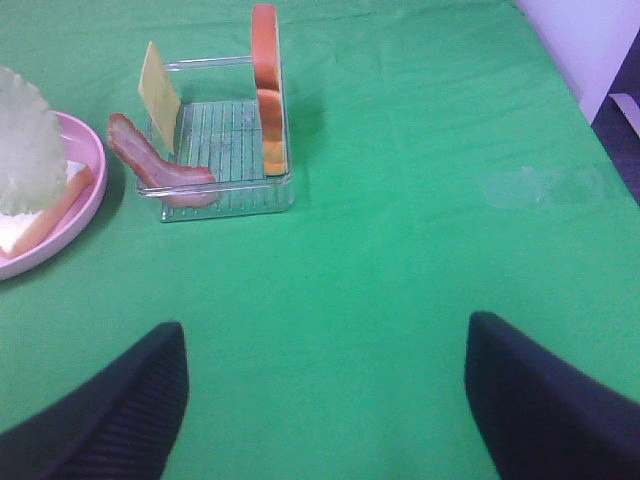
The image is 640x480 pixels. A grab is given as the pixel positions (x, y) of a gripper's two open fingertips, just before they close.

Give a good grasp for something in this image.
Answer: [[170, 225], [217, 168]]

